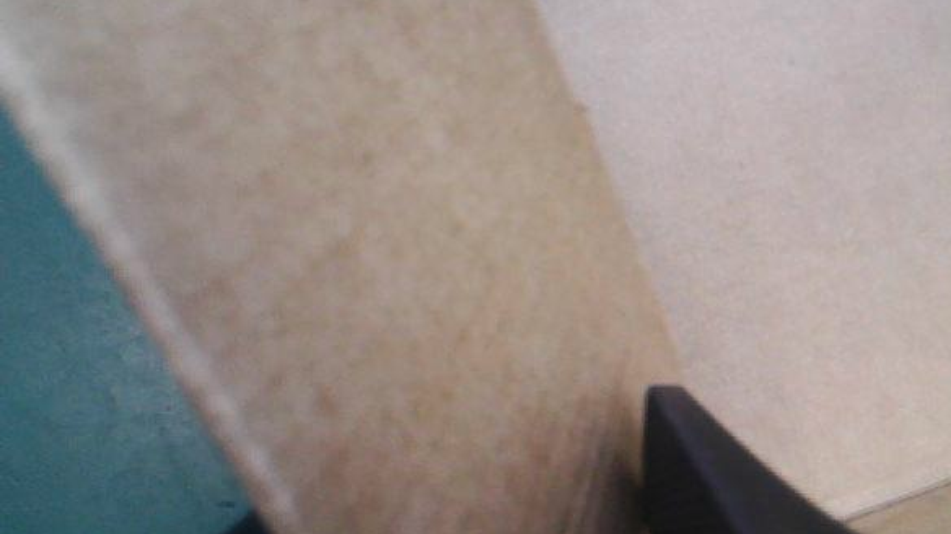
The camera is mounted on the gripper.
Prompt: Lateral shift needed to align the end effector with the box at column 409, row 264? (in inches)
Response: Left: 0.5 inches

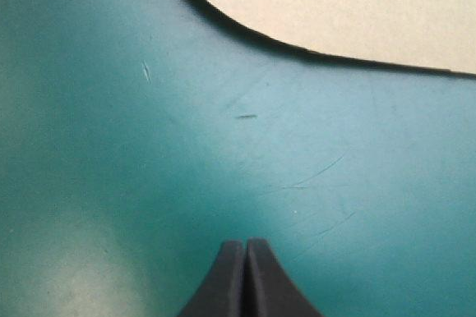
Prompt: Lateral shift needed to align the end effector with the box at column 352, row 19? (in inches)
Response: Right: 2.0 inches

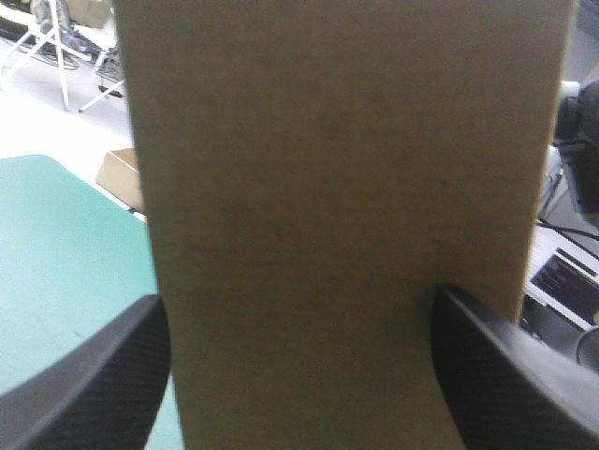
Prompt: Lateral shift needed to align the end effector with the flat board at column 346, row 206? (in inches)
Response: Right: 0.4 inches

